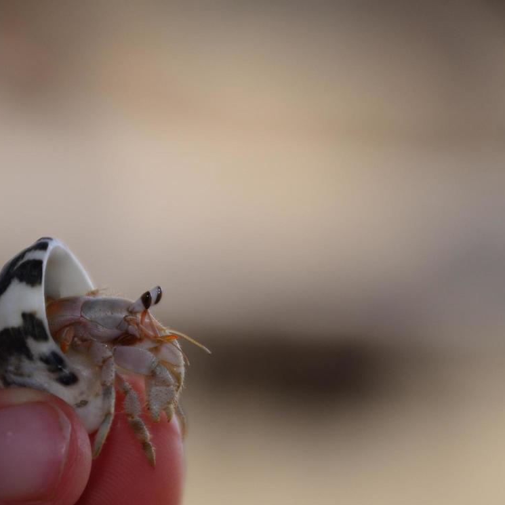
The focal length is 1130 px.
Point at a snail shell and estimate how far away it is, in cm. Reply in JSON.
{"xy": [32, 332], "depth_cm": 11.3}
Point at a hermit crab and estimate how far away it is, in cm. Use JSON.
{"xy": [80, 342], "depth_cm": 12.5}
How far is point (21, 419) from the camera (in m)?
0.108
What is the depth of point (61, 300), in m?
0.125
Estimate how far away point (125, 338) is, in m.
0.125
